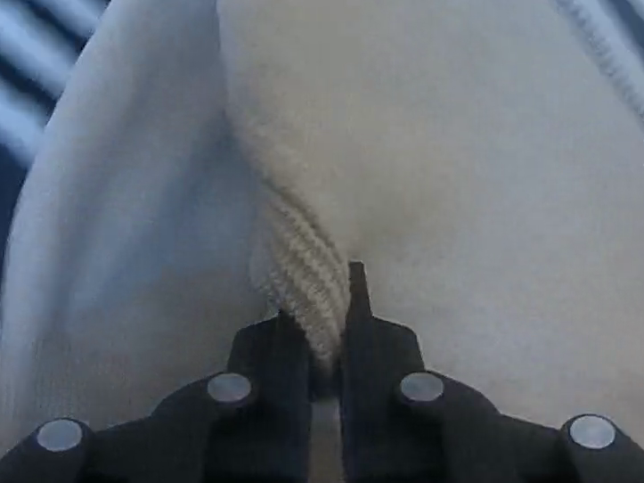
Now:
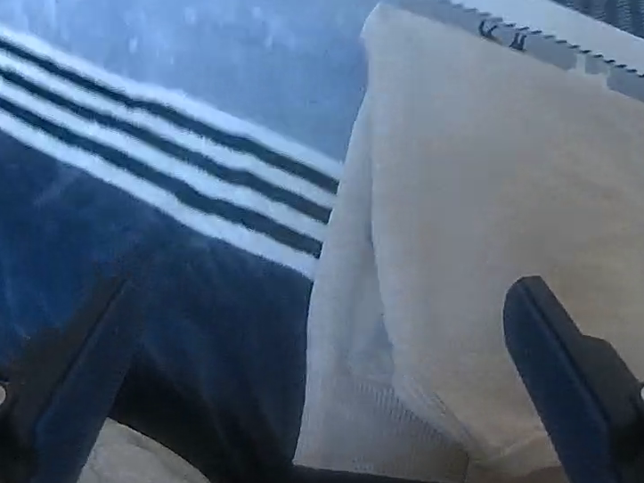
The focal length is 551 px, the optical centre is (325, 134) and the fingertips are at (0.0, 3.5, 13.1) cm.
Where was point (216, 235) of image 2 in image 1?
out of view
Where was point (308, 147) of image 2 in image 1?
out of view
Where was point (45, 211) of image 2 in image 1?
out of view
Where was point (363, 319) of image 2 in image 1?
[101, 246]
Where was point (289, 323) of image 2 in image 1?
out of view
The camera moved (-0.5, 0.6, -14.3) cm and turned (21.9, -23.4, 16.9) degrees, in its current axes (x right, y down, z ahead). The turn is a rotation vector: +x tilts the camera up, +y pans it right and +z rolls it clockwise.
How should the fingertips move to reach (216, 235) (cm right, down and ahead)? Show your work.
In image 1: out of view, so can't triangulate
Estimated depth ≈ 31.6 cm
Right of the camera ≈ -6.4 cm
Down from the camera ≈ 5.9 cm
From the fingertips = (right, down, depth) − fingertips = (-6.4, 5.9, 31.6) − (0.0, 3.5, 13.1) = (-6.4, 2.4, 18.5) cm
Would the fingertips close on that exact spot? no
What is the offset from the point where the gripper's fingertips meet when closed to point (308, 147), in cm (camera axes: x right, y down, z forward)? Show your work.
In image 1: out of view, so can't triangulate
Estimated depth ≈ 37.0 cm
Right of the camera = (x − centre x) × depth / focal length = (308 − 325) × 37.0 / 551 = -1.1 cm
Down from the camera = (y − centre y) × depth / focal length = (147 − 134) × 37.0 / 551 = 0.9 cm
From the fingertips = (right, down, depth) − fingertips = (-1.1, 0.9, 37.0) − (0.0, 3.5, 13.1) = (-1.1, -2.6, 23.9) cm
Would the fingertips close on that exact spot? no
